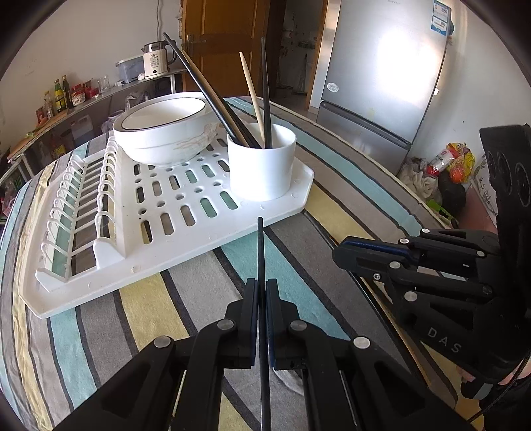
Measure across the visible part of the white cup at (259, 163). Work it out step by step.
Physical size ≈ 6.2 cm
Opposite edges: (229, 165), (293, 161)
Size in pixels = √((293 − 229)² + (165 − 161)²) = 64 px
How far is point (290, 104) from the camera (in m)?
2.676
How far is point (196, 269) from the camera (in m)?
0.166
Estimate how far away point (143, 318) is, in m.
0.132
